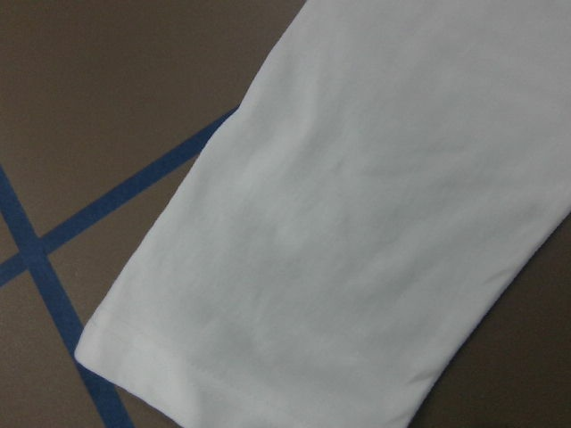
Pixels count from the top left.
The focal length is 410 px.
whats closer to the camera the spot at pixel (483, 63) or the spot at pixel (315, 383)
The spot at pixel (315, 383).
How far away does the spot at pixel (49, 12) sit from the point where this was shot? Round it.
23 centimeters.
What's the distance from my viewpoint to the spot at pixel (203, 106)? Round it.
20 centimeters.
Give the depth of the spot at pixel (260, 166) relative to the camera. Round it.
19 centimeters.
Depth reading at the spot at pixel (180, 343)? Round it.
17 centimeters.
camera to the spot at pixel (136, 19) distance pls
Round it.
22 centimeters.
